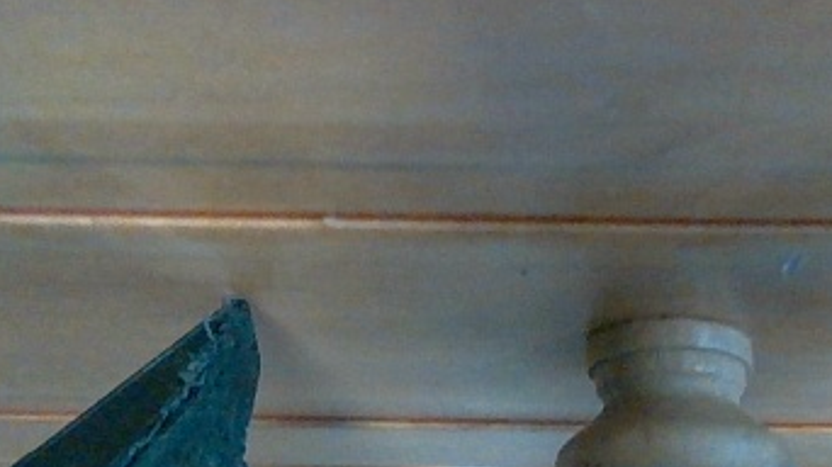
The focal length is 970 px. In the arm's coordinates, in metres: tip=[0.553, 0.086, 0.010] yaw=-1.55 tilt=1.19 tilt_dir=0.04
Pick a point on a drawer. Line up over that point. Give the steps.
Drawer: pixel (385, 69)
Spot straight below the gripper: (632, 324)
Gap right in the image: about -0.018 m
Gap up in the image: about -0.004 m
Image right, in the arm's axes = (cos(yaw), sin(yaw)) = (cos(-1.55), sin(-1.55)) = (0.021, -1.000)
Image up, in the arm's axes = (-sin(yaw), cos(yaw)) = (1.000, 0.021)
Move = gap right * image right + gap up * image up = -0.018 * (0.021, -1.000) + (-0.004) * (1.000, 0.021) = (-0.004, 0.018) m
New position = tip + move = (0.553, 0.086) + (-0.004, 0.018) = (0.549, 0.104) m
Length of the move = sqrt((-0.004)^2 + 0.018^2) = 0.018 m
Lined up already (within 0.02 m)? 0.018 < 0.02, so yes
